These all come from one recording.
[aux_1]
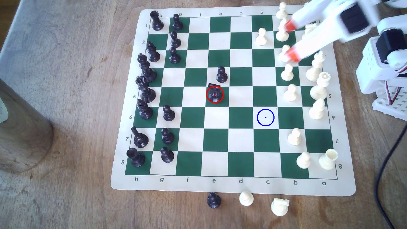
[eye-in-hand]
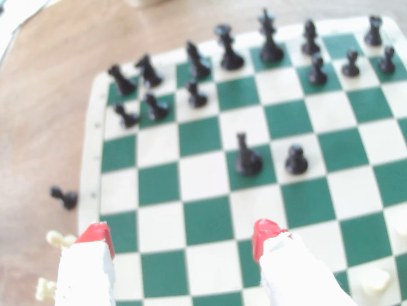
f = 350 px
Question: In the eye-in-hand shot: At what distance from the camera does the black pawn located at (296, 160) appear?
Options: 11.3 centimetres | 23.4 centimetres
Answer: 23.4 centimetres

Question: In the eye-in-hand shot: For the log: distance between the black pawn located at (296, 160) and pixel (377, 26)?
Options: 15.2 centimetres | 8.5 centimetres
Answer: 15.2 centimetres

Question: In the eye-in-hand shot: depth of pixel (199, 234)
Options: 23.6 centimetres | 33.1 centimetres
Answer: 23.6 centimetres

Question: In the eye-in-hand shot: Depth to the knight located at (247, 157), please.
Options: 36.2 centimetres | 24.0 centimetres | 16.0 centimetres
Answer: 24.0 centimetres

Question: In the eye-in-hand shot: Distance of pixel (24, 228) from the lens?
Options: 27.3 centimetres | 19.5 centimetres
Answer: 27.3 centimetres

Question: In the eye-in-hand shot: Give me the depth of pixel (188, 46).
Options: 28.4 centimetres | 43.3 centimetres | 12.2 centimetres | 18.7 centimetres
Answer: 28.4 centimetres

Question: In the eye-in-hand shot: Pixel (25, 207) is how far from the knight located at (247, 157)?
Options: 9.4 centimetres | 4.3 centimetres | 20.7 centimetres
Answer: 20.7 centimetres

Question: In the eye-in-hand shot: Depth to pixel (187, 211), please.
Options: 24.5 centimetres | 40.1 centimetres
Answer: 24.5 centimetres

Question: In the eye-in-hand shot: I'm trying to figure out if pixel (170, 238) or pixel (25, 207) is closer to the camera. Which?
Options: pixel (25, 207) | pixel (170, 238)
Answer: pixel (170, 238)

